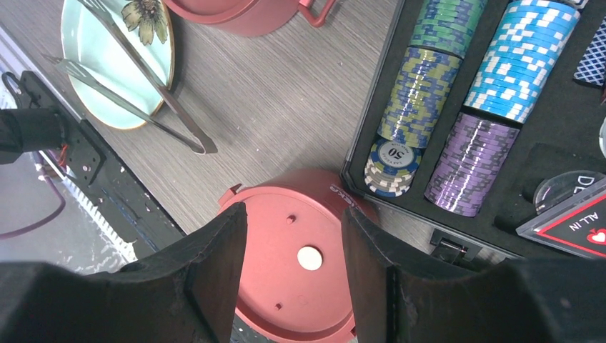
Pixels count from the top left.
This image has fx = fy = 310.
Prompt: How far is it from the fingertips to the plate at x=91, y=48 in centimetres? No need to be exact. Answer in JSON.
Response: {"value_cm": 43}

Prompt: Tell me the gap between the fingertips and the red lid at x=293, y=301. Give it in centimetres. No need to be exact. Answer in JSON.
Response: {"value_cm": 15}

